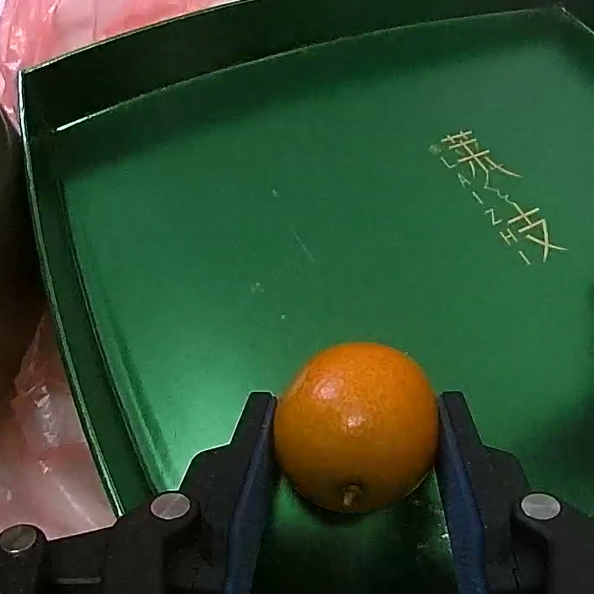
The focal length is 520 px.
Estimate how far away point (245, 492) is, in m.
0.085
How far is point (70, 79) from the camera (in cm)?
16.6
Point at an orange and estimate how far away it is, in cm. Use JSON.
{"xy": [355, 422], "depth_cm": 9.9}
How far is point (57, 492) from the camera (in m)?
0.108
